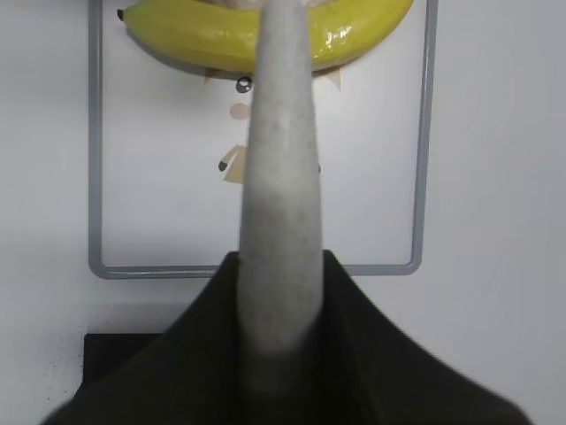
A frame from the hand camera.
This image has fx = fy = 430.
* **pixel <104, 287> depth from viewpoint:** 0.284 meters
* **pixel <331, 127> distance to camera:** 0.290 meters
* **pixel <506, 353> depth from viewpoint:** 0.329 meters
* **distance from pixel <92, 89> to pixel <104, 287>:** 0.126 meters
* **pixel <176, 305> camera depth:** 0.291 meters
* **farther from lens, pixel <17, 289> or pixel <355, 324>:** pixel <17, 289>
